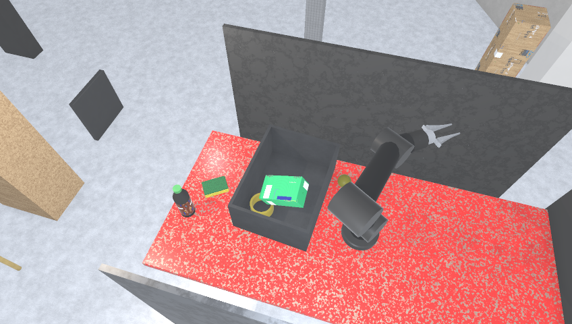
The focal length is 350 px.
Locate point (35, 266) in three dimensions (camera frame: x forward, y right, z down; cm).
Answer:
(218.0, -156.9, 65.2)

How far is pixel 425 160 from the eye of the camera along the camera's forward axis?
5.946ft

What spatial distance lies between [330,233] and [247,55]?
0.869 metres

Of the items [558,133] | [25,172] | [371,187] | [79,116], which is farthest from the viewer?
[79,116]

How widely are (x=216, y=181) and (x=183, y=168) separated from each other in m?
1.259

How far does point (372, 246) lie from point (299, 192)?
350 millimetres

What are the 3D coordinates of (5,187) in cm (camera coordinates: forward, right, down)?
(204.9, -165.3, 15.3)

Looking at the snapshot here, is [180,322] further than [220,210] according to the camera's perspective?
Yes

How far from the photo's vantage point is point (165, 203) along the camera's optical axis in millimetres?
2434

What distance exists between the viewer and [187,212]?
1.351m

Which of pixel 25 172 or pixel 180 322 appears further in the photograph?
pixel 25 172

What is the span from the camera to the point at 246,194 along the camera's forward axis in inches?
53.72

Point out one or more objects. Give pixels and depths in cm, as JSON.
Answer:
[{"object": "bottle", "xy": [183, 201], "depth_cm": 127.8}, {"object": "box", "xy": [284, 190], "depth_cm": 127.6}, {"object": "sponge", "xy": [215, 186], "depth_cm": 142.5}, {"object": "ball", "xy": [343, 179], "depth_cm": 141.9}]

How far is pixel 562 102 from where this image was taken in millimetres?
1328

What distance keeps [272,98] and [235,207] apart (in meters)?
0.739

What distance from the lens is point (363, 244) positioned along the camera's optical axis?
4.211ft

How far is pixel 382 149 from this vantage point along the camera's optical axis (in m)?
1.215

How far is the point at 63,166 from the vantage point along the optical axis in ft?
7.520
